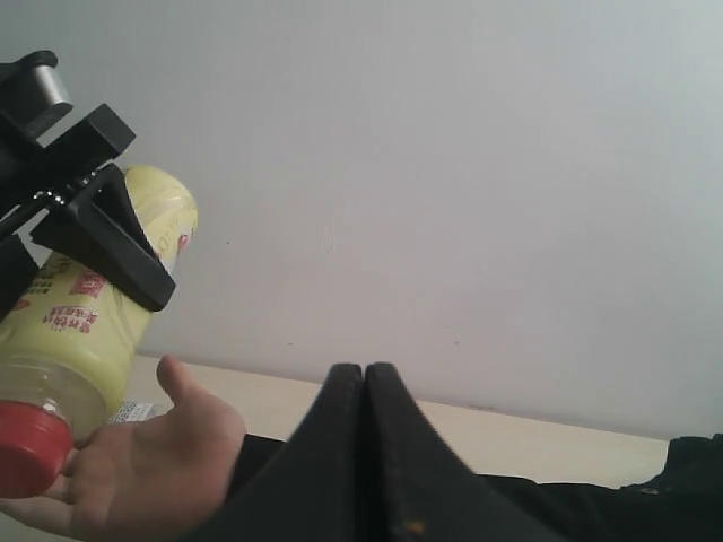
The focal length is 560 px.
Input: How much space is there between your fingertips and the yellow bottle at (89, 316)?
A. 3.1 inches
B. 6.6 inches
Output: B
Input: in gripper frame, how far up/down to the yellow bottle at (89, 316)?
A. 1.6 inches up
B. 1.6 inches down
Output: B
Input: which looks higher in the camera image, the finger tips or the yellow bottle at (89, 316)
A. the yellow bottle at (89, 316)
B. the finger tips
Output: A
